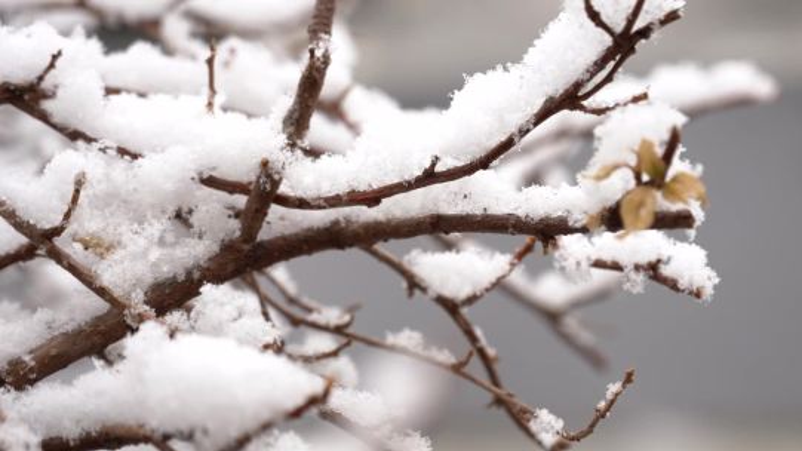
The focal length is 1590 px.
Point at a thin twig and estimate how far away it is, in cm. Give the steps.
Pixel: (211, 76)
Endpoints: (211, 113), (212, 37)
Span in the image = √((212 − 211)² + (113 − 37)²) = 76 px
Physical span ≈ 2.4 cm
Depth = focal length × physical span ÷ span in the image = 1590 × 2.4 ÷ 76 = 50.2 cm
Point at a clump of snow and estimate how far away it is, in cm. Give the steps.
Pixel: (639, 258)
Endpoints: (558, 245), (713, 270)
Span in the image = √((713 − 558)² + (270 − 245)²) = 157 px
Physical span ≈ 4.7 cm
Depth = focal length × physical span ÷ span in the image = 1590 × 4.7 ÷ 157 = 47.6 cm
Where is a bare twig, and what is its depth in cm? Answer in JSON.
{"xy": [495, 380], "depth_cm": 59.3}
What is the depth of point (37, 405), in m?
0.458
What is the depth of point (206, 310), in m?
0.482
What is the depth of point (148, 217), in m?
0.486
